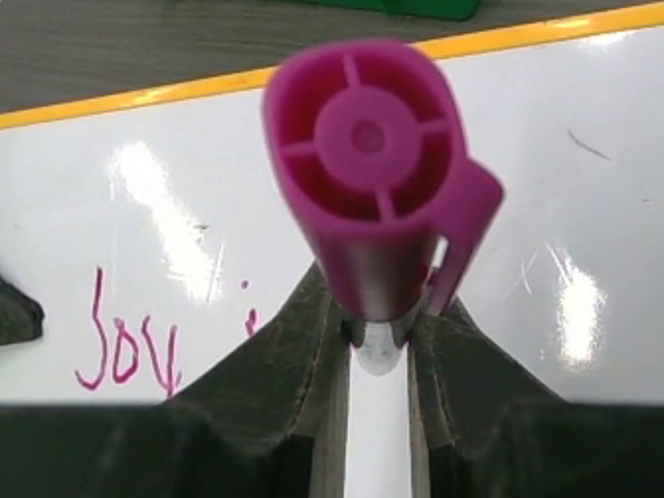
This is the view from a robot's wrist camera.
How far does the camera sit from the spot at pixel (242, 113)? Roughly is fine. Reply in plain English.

About 0.25 m from the camera.

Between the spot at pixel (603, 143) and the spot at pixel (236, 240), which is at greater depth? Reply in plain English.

The spot at pixel (236, 240) is farther.

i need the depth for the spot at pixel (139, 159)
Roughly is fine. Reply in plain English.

Close to 0.27 m.

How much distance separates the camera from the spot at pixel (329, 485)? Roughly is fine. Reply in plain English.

Looks like 0.09 m.

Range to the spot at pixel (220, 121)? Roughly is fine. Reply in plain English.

0.25 m, roughly.

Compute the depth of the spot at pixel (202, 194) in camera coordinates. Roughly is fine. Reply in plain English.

Somewhere near 0.26 m.

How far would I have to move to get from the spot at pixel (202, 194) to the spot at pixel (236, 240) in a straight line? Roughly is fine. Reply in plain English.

roughly 0.02 m

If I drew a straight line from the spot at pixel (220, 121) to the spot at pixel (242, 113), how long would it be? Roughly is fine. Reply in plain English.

Best guess: 0.01 m.

